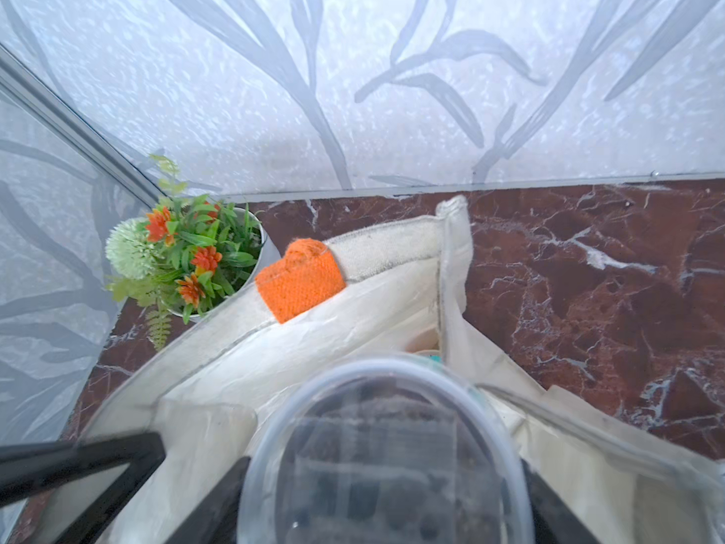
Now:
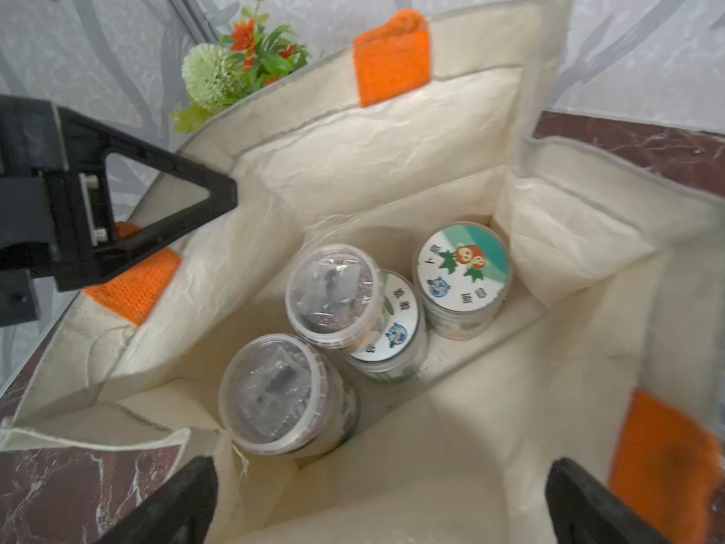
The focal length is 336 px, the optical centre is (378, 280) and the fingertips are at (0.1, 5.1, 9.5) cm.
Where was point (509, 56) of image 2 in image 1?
[420, 252]
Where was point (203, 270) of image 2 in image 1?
out of view
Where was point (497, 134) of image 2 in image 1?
[433, 295]
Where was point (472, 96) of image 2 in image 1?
[395, 284]
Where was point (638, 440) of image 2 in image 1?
out of view
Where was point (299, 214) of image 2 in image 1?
[246, 403]
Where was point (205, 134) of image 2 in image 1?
[111, 405]
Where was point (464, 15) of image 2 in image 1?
[364, 235]
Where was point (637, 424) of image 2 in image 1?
out of view
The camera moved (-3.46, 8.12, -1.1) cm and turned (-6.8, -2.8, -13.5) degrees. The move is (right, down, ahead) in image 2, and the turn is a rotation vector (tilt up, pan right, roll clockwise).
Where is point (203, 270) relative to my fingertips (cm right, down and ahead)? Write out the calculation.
In image 1: out of view, so can't triangulate
Estimated depth ≈ 19.7 cm
Right of the camera = (x - centre x) × depth / focal length = (203 - 378) × 19.7 / 336 = -10.3 cm
Down from the camera = (y - centre y) × depth / focal length = (270 - 280) × 19.7 / 336 = -0.6 cm
From the fingertips = (right, down, depth) - fingertips = (-10.3, -0.6, 19.7) - (0.1, 5.1, 9.5) = (-10.4, -5.7, 10.2) cm
Between the fingers? no
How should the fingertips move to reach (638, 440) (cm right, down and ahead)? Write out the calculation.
In image 1: out of view, so can't triangulate
Estimated depth ≈ 12.7 cm
Right of the camera ≈ 9.9 cm
Down from the camera ≈ 5.6 cm
From the fingertips = (right, down, depth) - fingertips = (9.9, 5.6, 12.7) - (0.1, 5.1, 9.5) = (9.8, 0.5, 3.2) cm
Between the fingers? no
